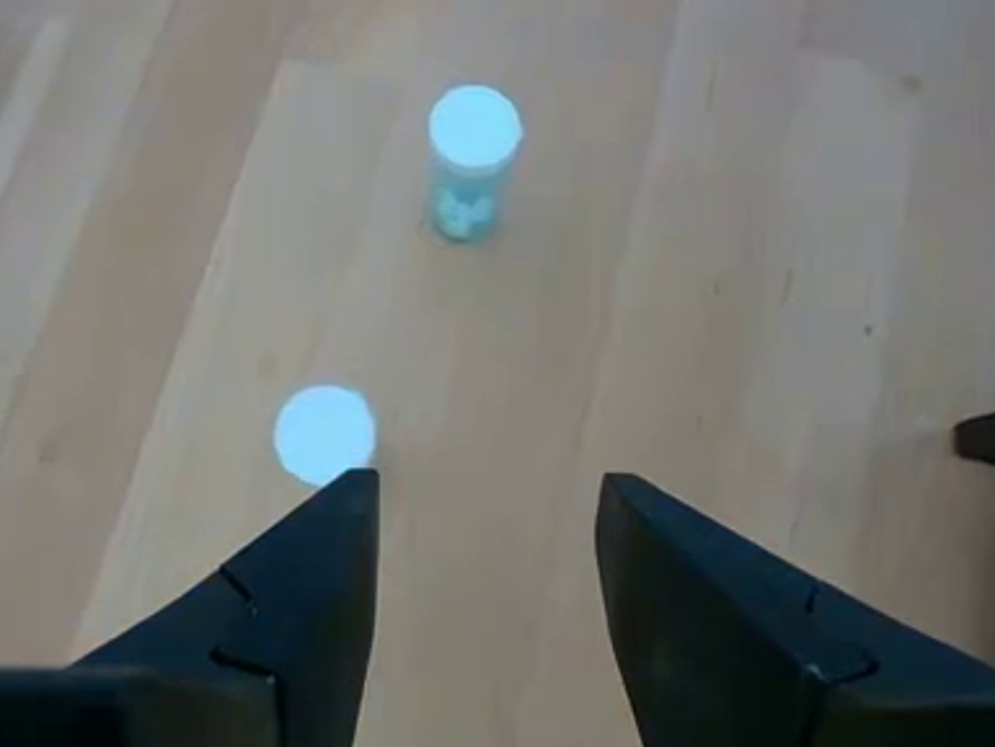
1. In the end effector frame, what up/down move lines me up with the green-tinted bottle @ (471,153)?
0.031 meters up
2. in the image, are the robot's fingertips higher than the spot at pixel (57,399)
no
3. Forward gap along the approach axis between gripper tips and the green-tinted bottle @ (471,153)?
0.149 meters
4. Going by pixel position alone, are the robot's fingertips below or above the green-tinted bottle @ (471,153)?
below
